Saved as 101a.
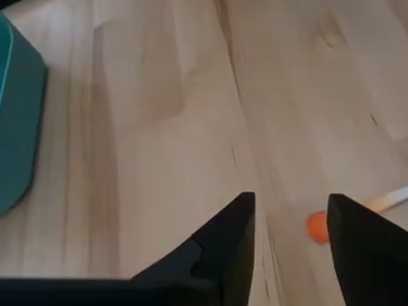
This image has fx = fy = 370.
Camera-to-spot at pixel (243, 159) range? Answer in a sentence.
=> The estimated depth of the spot at pixel (243, 159) from the camera is 0.259 m.
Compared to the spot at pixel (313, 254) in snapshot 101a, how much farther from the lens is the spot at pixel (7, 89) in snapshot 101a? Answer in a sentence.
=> The depth of the spot at pixel (7, 89) in snapshot 101a exceeds that of the spot at pixel (313, 254) in snapshot 101a by 0.124 m.
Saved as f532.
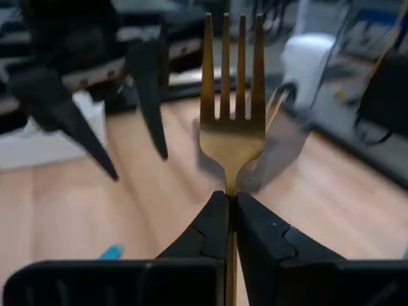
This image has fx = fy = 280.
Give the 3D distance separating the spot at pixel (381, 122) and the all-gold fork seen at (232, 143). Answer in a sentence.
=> A straight line from the spot at pixel (381, 122) to the all-gold fork seen at (232, 143) would be 2.452 m long.
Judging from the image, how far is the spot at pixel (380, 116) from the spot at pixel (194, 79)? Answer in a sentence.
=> The actual distance between the spot at pixel (380, 116) and the spot at pixel (194, 79) is close to 1.955 m.
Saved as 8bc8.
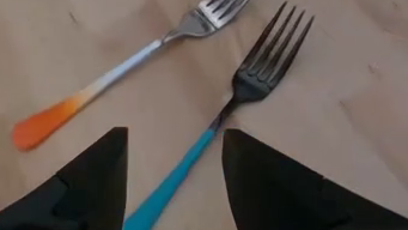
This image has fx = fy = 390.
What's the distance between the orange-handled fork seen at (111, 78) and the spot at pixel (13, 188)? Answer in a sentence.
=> The vector from the orange-handled fork seen at (111, 78) to the spot at pixel (13, 188) has a length of 0.083 m.
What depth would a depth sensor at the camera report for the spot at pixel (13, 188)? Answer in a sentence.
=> The range from the camera to the spot at pixel (13, 188) is 0.207 m.
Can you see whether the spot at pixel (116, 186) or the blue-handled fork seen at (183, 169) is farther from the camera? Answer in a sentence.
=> Given the spot at pixel (116, 186) and the blue-handled fork seen at (183, 169), the farther one from the lens is the blue-handled fork seen at (183, 169).
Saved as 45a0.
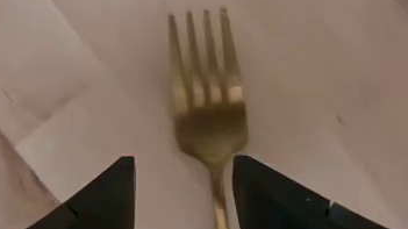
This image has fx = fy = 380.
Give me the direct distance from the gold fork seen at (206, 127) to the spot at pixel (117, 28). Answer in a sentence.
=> The distance from the gold fork seen at (206, 127) to the spot at pixel (117, 28) is 0.044 m.
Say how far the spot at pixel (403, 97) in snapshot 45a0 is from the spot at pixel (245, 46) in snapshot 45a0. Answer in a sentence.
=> Taking depth into account, the spot at pixel (403, 97) in snapshot 45a0 and the spot at pixel (245, 46) in snapshot 45a0 are 0.052 m apart.
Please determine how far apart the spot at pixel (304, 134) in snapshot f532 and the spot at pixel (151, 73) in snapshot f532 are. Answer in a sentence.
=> The segment joining the spot at pixel (304, 134) in snapshot f532 and the spot at pixel (151, 73) in snapshot f532 has a length of 0.351 m.
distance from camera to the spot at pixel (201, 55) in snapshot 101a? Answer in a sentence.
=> Looking through the camera, the spot at pixel (201, 55) in snapshot 101a is about 0.322 m away.
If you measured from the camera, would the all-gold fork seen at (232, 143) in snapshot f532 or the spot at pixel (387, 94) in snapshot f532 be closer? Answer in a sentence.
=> Between the all-gold fork seen at (232, 143) in snapshot f532 and the spot at pixel (387, 94) in snapshot f532, the one closer to the camera is the all-gold fork seen at (232, 143) in snapshot f532.
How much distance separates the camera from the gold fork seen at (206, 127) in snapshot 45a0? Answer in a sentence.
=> In camera coordinates, the gold fork seen at (206, 127) in snapshot 45a0 has a depth of 0.127 m.
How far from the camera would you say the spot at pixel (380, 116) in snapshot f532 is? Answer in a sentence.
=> The spot at pixel (380, 116) in snapshot f532 lies at roughly 2.114 m from the camera.
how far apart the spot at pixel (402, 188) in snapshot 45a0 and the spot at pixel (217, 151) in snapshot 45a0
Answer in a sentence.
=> The distance separating the spot at pixel (402, 188) in snapshot 45a0 and the spot at pixel (217, 151) in snapshot 45a0 is roughly 0.062 m.
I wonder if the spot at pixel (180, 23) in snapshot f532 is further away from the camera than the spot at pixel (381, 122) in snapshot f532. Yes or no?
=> no
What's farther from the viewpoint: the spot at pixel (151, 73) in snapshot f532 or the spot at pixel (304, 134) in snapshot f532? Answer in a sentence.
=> Given the spot at pixel (151, 73) in snapshot f532 and the spot at pixel (304, 134) in snapshot f532, the farther one from the lens is the spot at pixel (304, 134) in snapshot f532.
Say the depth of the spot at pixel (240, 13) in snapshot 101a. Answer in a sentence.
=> The z-distance from the camera to the spot at pixel (240, 13) in snapshot 101a is 0.324 m.
